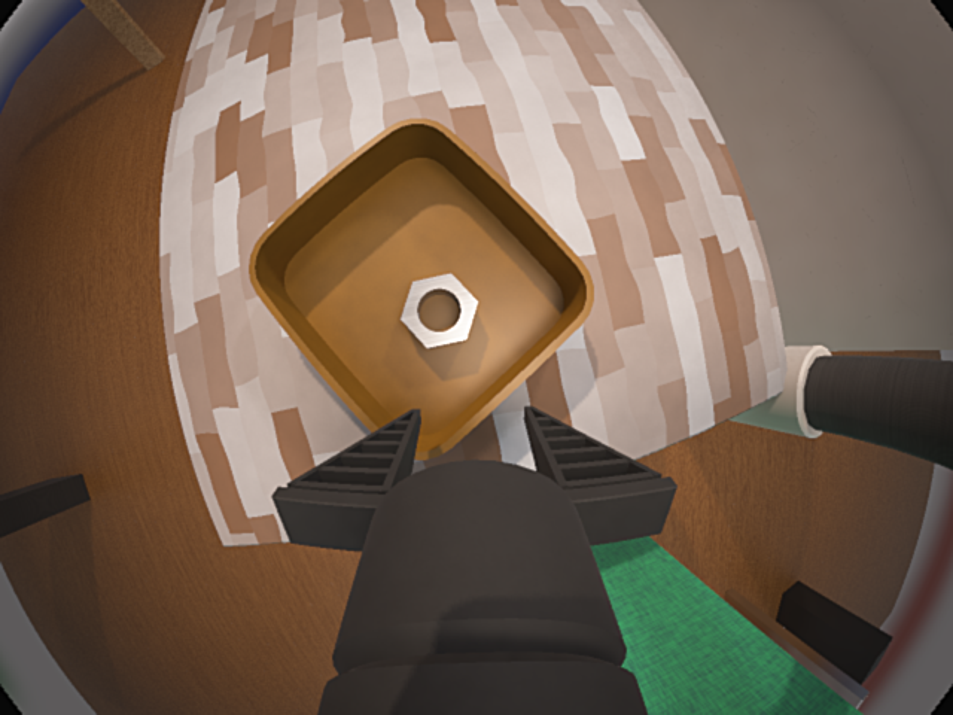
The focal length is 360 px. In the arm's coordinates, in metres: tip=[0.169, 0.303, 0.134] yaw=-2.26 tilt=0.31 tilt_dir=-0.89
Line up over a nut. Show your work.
Nut: pixel (438, 286)
Spot straight below the gripper: (465, 399)
Error right in the image ≈ -0.014 m
Error up in the image ≈ 0.066 m
Image right, in the arm's axes = (cos(yaw), sin(yaw)) = (cos(-2.26), sin(-2.26)) = (-0.636, -0.772)
Image up, in the arm's axes = (-sin(yaw), cos(yaw)) = (0.772, -0.636)
Move = error right × image right + error up × image up = -0.014 × (-0.636, -0.772) + 0.066 × (0.772, -0.636) = (0.060, -0.031) m
New position = tip + move = (0.169, 0.303) + (0.060, -0.031) = (0.229, 0.272) m
Length of the move = √(0.060² + (-0.031)²) = 0.068 m
Lined up before moving (within 0.02 m)? 0.068 ≥ 0.02, so no
